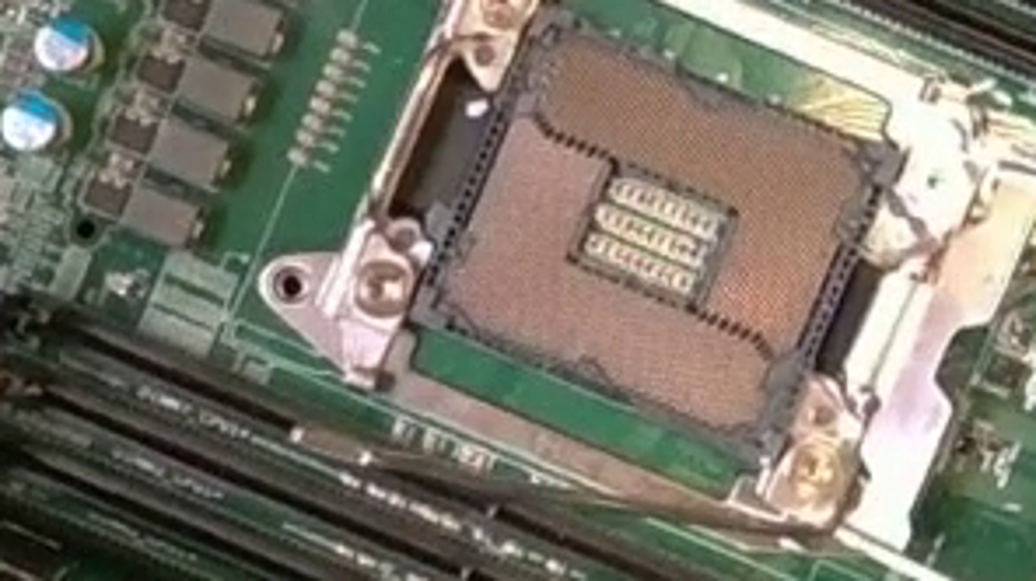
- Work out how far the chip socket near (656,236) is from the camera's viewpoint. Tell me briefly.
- Measured from the camera, the chip socket near (656,236) is 8.2 inches away.
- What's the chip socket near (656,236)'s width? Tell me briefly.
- Width-wise, the chip socket near (656,236) comes in at 2.3 inches.
